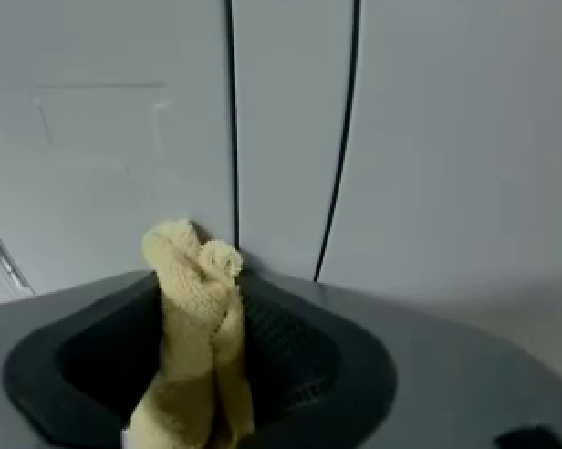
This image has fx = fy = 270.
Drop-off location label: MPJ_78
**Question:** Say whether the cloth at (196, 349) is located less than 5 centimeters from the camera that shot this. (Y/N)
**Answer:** N

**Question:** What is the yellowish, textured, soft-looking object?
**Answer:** It looks like a piece of knitted or terry fabric, such as a cloth.

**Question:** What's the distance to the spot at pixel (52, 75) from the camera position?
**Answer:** Approx. 6.7 centimeters

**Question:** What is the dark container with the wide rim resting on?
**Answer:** It is resting on a grey surface.

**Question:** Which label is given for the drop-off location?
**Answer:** The drop-off location label is MPJ_78.

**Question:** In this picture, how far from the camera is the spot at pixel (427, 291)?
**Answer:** Approx. 11.2 centimeters

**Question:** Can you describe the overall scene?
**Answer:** A yellowish fabric item hangs over a dark, wide-rimmed container on a grey surface. Behind it are pale grey panels separated by two dark seams, and the lighting is dim.

